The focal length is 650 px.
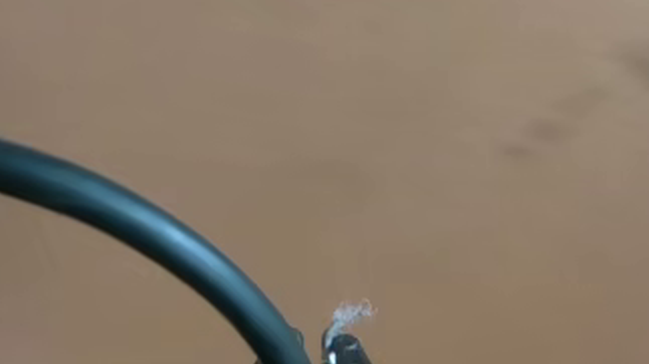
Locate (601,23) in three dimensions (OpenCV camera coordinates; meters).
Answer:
(0.175, -0.101, 0.406)

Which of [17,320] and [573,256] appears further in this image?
[573,256]

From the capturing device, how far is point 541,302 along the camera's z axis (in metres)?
0.629

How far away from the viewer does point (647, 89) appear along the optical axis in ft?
1.497

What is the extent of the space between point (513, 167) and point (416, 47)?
146mm

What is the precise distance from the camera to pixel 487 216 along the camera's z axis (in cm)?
51.7

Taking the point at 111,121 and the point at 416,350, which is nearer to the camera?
the point at 111,121

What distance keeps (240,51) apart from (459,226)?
0.799 feet

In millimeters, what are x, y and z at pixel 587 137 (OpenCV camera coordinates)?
(194, -33, 479)

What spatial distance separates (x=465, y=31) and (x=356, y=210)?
0.516ft

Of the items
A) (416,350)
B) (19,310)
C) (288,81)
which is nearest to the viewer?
(288,81)

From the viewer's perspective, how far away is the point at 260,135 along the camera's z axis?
412 mm

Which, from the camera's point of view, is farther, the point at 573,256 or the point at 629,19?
the point at 573,256

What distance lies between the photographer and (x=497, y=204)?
0.510 meters

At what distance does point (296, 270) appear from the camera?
20.29 inches

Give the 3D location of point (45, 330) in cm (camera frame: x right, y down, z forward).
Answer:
(-21.0, 11.1, 49.8)

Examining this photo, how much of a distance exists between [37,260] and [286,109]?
202 mm

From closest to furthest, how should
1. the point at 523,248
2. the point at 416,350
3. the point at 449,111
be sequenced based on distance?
the point at 449,111
the point at 523,248
the point at 416,350

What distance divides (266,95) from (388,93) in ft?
0.256

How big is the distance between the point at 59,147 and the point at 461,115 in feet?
0.836

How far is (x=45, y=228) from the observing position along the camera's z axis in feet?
1.402

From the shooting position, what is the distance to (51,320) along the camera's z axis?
49.2 cm

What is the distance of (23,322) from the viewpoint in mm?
487
